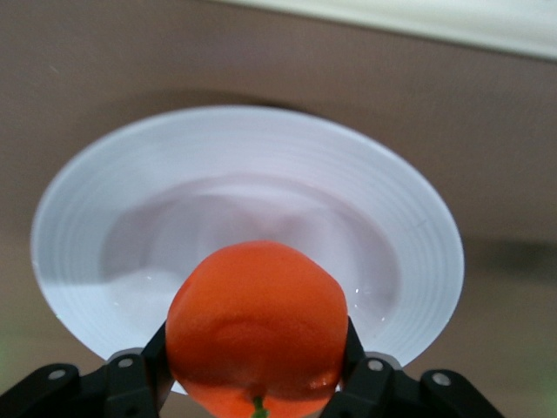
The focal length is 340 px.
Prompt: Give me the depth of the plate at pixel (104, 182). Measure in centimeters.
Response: 14.6 centimeters

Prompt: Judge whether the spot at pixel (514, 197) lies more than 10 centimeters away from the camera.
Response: yes

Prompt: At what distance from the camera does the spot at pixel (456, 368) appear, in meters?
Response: 0.260 meters

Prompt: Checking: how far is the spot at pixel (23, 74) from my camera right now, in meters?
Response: 0.144 meters

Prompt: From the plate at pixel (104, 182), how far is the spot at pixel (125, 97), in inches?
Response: 1.5 inches

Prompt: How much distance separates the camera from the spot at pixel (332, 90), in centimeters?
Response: 14.4 centimeters

